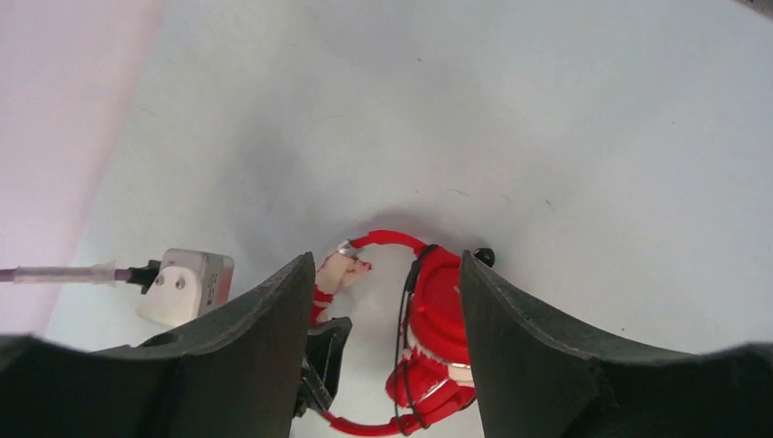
Prompt: Camera-to-headphones at column 430, row 388 range in inches?
Response: Approx. 10.8 inches

Prompt: Tell me if the headphones at column 430, row 388 is further right than the fingers. Return a boolean.
Response: True

